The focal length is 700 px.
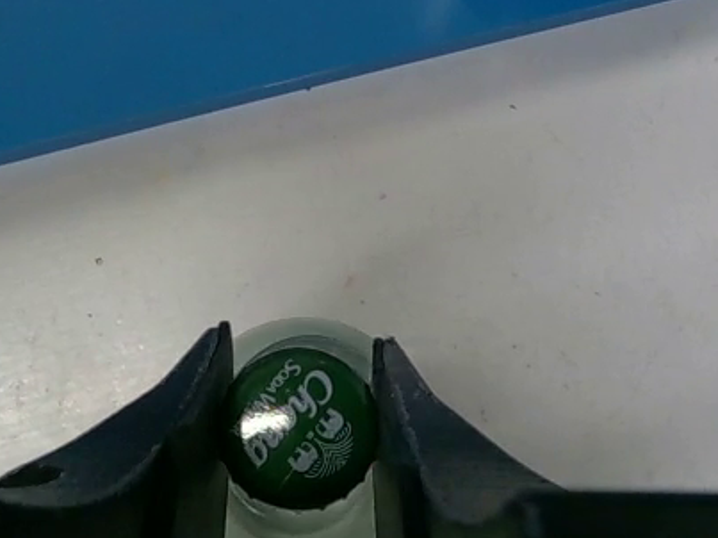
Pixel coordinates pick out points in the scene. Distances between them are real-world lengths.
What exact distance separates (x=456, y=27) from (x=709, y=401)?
204 millimetres

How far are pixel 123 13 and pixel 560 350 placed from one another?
24.2 centimetres

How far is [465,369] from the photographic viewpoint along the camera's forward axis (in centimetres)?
29.6

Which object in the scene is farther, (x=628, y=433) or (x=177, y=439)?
(x=628, y=433)

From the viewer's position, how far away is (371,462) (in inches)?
3.21

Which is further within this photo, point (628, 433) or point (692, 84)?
point (692, 84)

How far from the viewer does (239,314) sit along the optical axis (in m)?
0.287

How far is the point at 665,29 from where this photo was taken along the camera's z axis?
0.356m

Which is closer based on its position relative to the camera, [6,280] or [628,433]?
[6,280]

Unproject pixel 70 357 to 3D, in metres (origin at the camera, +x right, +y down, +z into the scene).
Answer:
(-0.114, 0.035, 0.272)

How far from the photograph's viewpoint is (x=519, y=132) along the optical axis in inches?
12.91

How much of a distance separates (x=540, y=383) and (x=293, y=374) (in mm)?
205

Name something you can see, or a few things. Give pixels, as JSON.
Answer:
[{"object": "green cap", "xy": [300, 437]}]

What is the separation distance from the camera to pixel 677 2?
361mm

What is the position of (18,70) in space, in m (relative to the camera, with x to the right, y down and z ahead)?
(-0.145, -0.084, 0.290)

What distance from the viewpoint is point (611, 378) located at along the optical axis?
305mm

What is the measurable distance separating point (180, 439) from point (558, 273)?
0.832 feet

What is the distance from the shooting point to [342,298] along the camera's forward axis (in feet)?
0.969
